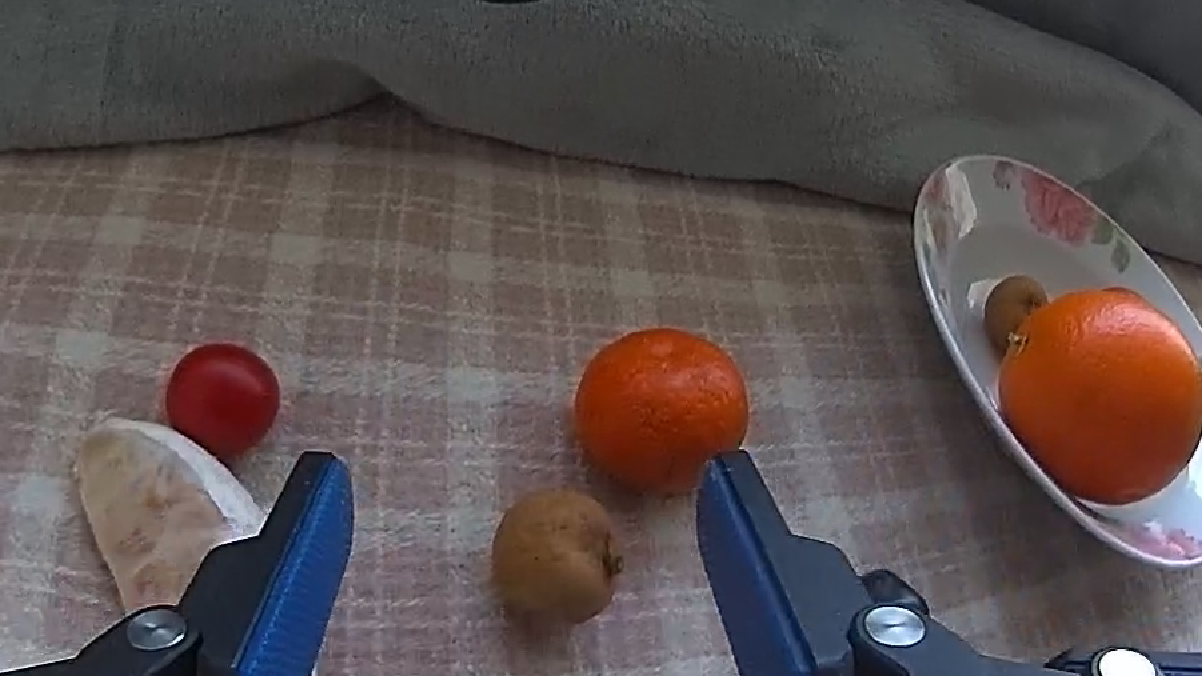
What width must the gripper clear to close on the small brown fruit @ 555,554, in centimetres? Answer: 2.6 cm
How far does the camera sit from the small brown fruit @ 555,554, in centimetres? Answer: 15.4 cm
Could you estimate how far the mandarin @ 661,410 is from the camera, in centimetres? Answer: 17.7 cm
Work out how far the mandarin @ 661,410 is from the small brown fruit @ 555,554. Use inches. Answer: 1.6 in
